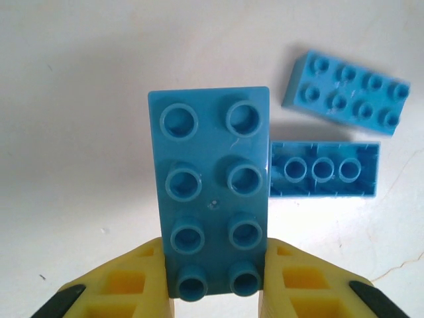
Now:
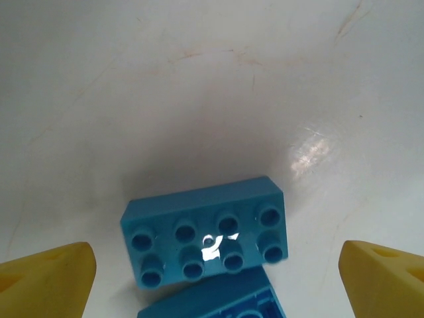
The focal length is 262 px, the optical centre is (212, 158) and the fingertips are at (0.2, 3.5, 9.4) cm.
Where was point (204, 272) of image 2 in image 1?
[344, 110]
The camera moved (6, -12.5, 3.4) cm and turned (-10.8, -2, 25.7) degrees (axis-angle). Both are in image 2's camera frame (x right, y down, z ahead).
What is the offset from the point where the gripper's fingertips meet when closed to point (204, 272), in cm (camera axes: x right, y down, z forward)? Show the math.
In image 1: (344, 110)
Lens distortion: small
Without the rotation = (344, 110) rotated by (10.8, 2, -25.7) degrees = (317, -5)
Parallax in y = -5 - 272 = -277 px
Pixels from centre = -5 - 158 = -163 px
Depth = (focal length * move down - pixels from centre * move ahead) / parallax = (262 * (-12.5) - (-163) * 3.4) / (-277) = (-3275 - (-554.2)) / (-277) = -2720.8 / (-277) = 9.8 cm
Right of the camera = (x - centre x) * depth / focal length = (204 - 212) * 9.8 / 262 = -0.3 cm
Down from the camera = (y - centre y) * depth / focal length = (272 - 158) * 9.8 / 262 = 4.3 cm
Offset = (right, down, depth) - fingertips = (-0.3, 4.3, 9.8) - (0.2, 3.5, 9.4) = (-0.5, 0.8, 0.4) cm
Between the fingers? yes
